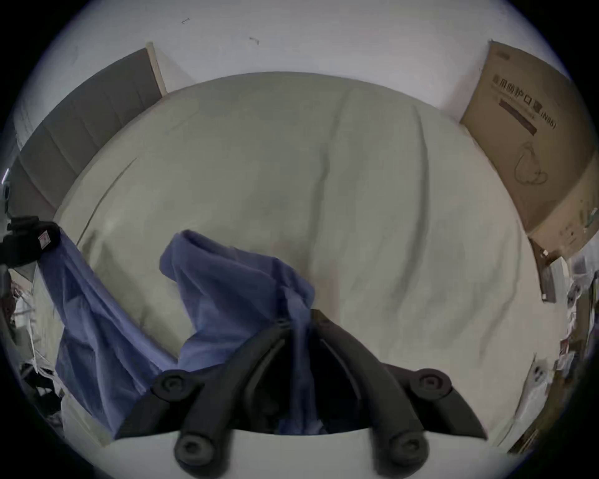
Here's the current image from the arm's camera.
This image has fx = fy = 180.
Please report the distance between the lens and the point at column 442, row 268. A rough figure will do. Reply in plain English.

In camera coordinates, the point at column 442, row 268 has a depth of 139mm.

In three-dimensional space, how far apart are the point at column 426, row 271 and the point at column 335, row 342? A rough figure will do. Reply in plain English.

Taking depth into account, the point at column 426, row 271 and the point at column 335, row 342 are 126mm apart.

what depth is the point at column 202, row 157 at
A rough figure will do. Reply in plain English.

The point at column 202, row 157 lies at roughly 209mm from the camera.

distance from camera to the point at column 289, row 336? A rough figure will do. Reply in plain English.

The estimated depth of the point at column 289, row 336 from the camera is 85mm.

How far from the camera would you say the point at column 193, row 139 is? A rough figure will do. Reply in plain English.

In this image, the depth of the point at column 193, row 139 is roughly 238mm.

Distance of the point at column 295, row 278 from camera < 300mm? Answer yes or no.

yes

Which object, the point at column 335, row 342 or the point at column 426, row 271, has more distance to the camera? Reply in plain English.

Looking at the point at column 335, row 342 and the point at column 426, row 271, the one further back is the point at column 426, row 271.

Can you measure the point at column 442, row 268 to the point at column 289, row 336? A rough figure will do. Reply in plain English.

distance from the point at column 442, row 268 to the point at column 289, row 336 is roughly 161mm

